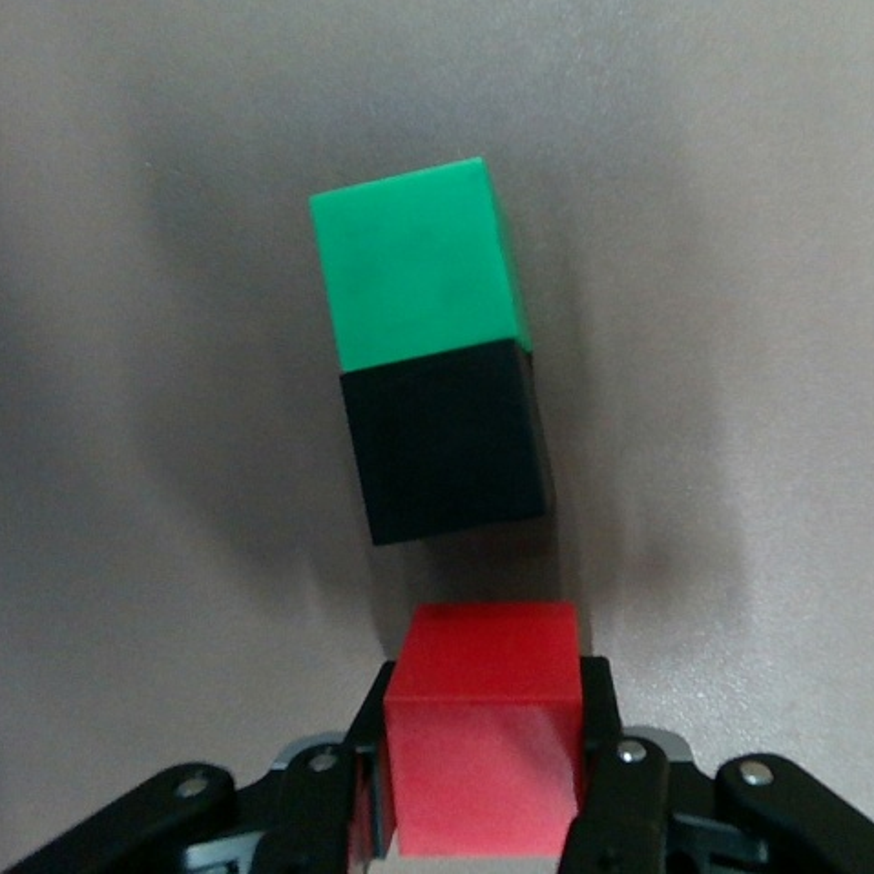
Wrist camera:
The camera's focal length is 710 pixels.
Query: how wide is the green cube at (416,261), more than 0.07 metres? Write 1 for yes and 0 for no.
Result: 0
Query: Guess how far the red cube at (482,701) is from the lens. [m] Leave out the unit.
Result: 0.125
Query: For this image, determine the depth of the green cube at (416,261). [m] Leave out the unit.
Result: 0.134
